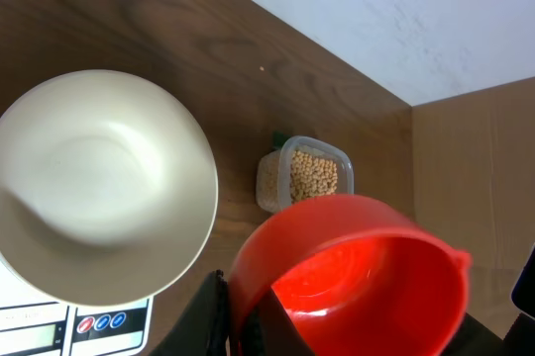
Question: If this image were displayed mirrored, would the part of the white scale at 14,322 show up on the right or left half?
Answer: right

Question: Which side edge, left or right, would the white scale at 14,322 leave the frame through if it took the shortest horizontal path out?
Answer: left

